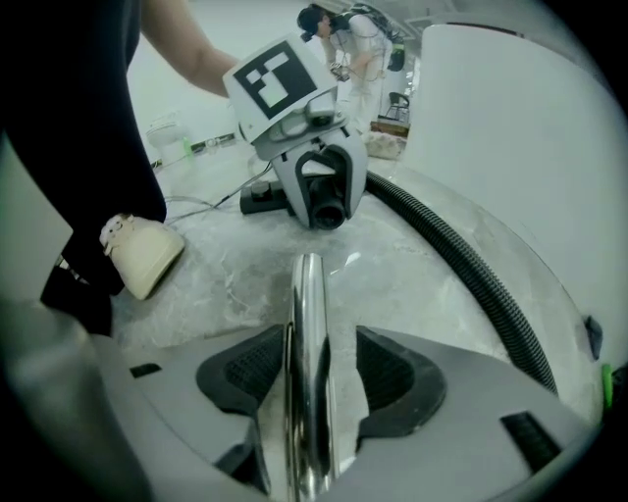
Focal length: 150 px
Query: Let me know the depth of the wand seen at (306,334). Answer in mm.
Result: 99 millimeters
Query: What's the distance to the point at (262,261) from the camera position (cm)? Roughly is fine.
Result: 18 centimeters
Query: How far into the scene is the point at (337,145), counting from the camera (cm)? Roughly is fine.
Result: 14 centimeters
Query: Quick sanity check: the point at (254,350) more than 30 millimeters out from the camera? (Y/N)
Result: Y
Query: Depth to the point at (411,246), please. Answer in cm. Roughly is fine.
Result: 20 centimeters
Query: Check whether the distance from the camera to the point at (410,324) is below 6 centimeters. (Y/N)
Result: N
